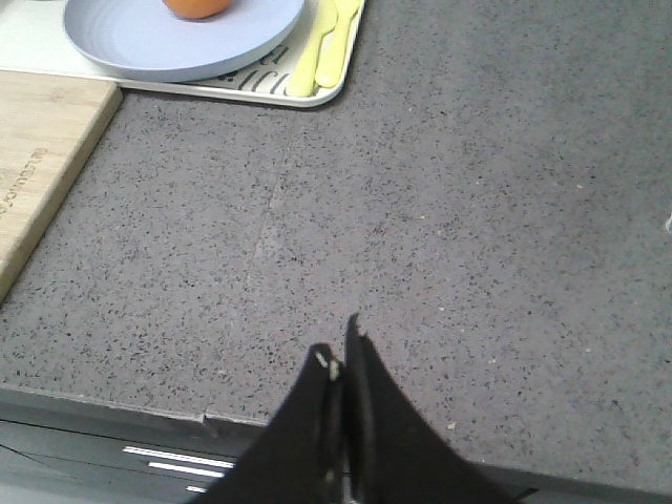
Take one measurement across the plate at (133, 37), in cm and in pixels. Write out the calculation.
True size ≈ 18.6 cm
Opposite edges: (70, 40), (281, 40)
Size in the image = 281 - 70 = 211 px
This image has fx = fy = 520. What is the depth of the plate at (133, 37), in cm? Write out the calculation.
Distance = focal length * true size / size in the image = 520 * 18.6 / 211 = 45.8 cm
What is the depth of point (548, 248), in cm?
35.5
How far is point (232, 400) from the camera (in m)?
0.303
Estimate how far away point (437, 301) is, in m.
0.334
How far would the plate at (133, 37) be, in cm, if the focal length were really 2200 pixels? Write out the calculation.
Distance = focal length * true size / size in the image = 2200 * 18.6 / 211 = 193.9 cm
